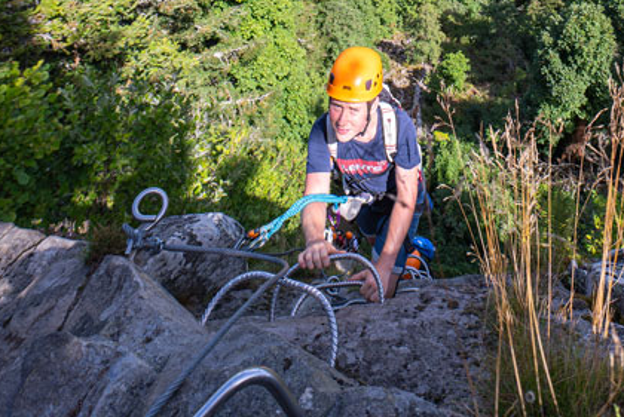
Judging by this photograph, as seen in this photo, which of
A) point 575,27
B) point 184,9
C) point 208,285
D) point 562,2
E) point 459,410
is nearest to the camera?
point 459,410

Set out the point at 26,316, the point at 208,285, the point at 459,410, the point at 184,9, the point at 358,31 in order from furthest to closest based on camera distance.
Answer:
1. the point at 358,31
2. the point at 184,9
3. the point at 208,285
4. the point at 26,316
5. the point at 459,410

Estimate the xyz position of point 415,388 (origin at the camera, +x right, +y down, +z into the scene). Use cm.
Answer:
(57, 98, 287)

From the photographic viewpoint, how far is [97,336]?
9.22 ft

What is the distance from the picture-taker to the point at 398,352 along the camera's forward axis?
3196mm

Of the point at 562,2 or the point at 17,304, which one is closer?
the point at 17,304

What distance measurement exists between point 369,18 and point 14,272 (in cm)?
4751

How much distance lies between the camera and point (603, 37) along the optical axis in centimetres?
2961

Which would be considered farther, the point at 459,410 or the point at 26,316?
the point at 26,316

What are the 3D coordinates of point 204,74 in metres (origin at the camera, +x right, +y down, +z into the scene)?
(-4.53, -5.69, 22.31)

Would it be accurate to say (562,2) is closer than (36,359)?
No

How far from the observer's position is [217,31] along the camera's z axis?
2448cm

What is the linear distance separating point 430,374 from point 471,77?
50296 mm

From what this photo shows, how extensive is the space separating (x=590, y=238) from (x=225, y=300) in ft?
27.2

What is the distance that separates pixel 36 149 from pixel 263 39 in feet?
76.7

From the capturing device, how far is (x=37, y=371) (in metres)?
2.34

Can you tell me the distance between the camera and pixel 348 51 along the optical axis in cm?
381

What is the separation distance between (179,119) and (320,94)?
975 inches

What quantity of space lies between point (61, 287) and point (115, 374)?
1451 mm

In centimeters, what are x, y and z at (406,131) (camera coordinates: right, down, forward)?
(74, -60, 399)

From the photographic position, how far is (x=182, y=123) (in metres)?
7.64

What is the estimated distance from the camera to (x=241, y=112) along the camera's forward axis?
2080 centimetres

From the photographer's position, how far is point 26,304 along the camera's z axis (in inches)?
133
